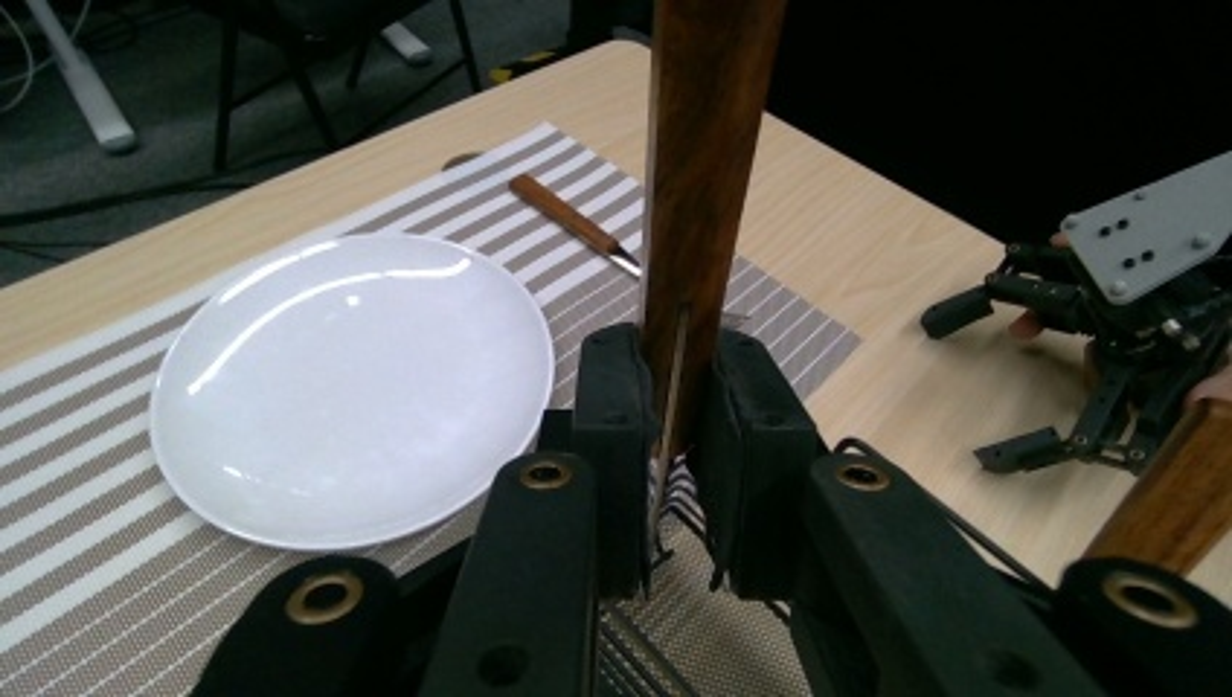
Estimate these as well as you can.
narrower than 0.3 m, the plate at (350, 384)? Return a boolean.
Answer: true
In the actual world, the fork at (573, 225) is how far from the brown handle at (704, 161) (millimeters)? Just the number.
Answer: 366
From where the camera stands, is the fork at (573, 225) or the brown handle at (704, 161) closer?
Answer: brown handle
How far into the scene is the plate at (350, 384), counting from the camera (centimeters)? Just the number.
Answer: 33.9
